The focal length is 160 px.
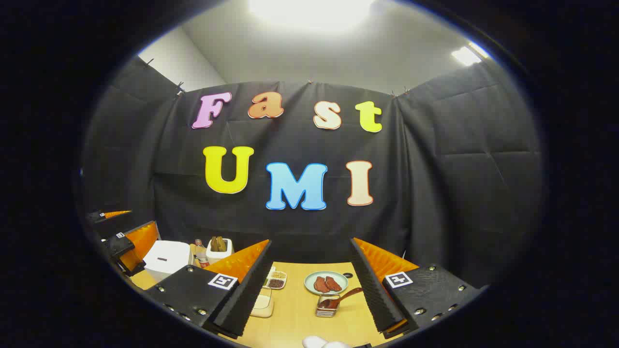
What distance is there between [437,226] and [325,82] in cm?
136.6

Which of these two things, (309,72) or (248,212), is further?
(309,72)

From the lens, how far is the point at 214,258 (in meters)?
0.48

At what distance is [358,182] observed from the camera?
932 millimetres

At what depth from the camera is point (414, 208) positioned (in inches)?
30.47

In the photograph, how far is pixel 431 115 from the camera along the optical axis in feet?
2.37

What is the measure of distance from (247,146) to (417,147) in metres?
1.10

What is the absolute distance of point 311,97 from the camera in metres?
0.98

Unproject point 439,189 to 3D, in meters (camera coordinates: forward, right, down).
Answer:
(0.662, 0.728, 0.079)

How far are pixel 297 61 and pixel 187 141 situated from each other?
6.427 feet

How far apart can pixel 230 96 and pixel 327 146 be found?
81.3 cm

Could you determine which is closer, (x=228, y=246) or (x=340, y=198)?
(x=228, y=246)

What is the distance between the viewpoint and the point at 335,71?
5.727 ft

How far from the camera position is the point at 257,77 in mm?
1897

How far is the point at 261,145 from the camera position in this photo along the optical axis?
0.88 meters

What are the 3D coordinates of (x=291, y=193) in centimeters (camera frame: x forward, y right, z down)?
(88.9, -11.2, 10.6)

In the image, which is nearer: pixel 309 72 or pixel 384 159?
pixel 384 159
